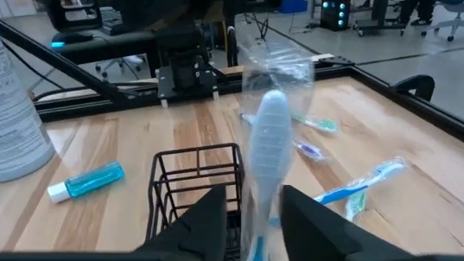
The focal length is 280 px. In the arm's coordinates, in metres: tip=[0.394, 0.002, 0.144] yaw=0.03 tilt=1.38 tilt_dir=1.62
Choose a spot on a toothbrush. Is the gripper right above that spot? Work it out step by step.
Toothbrush: pixel (271, 130)
Where the gripper would land: (253, 195)
Error right in the image ~ 0.007 m
Error up in the image ~ 0.005 m
Image right, in the arm's axes = (cos(yaw), sin(yaw)) = (cos(0.03), sin(0.03)) = (1.000, 0.030)
Image up, in the arm's axes = (-sin(yaw), cos(yaw)) = (-0.030, 1.000)
Move = error right * image right + error up * image up = 0.007 * (1.000, 0.030) + 0.005 * (-0.030, 1.000) = (0.007, 0.005) m
Target = tip + move = (0.394, 0.002) + (0.007, 0.005) = (0.401, 0.007) m
Distance to move = sqrt(0.007**2 + 0.005**2) = 0.009 m
Lined up (within 0.02 m)? 0.009 < 0.02, so yes
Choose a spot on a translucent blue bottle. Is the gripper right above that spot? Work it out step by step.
Translucent blue bottle: pixel (85, 182)
Where the gripper would land: (253, 195)
Error right in the image ~ -0.207 m
Error up in the image ~ 0.197 m
Image right, in the arm's axes = (cos(yaw), sin(yaw)) = (cos(0.03), sin(0.03)) = (1.000, 0.030)
Image up, in the arm's axes = (-sin(yaw), cos(yaw)) = (-0.030, 1.000)
Move = error right * image right + error up * image up = -0.207 * (1.000, 0.030) + 0.197 * (-0.030, 1.000) = (-0.213, 0.191) m
Target = tip + move = (0.394, 0.002) + (-0.213, 0.191) = (0.181, 0.193) m
Distance to move = sqrt((-0.213)**2 + 0.191**2) = 0.286 m
Lined up (within 0.02 m)? 0.286 >= 0.02, so no
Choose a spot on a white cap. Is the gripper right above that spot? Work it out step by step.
White cap: pixel (58, 193)
Where the gripper would land: (253, 195)
Error right in the image ~ -0.236 m
Error up in the image ~ 0.181 m
Image right, in the arm's axes = (cos(yaw), sin(yaw)) = (cos(0.03), sin(0.03)) = (1.000, 0.030)
Image up, in the arm's axes = (-sin(yaw), cos(yaw)) = (-0.030, 1.000)
Move = error right * image right + error up * image up = -0.236 * (1.000, 0.030) + 0.181 * (-0.030, 1.000) = (-0.241, 0.174) m
Target = tip + move = (0.394, 0.002) + (-0.241, 0.174) = (0.153, 0.176) m
Distance to move = sqrt((-0.241)**2 + 0.174**2) = 0.297 m
Lined up (within 0.02 m)? 0.297 >= 0.02, so no
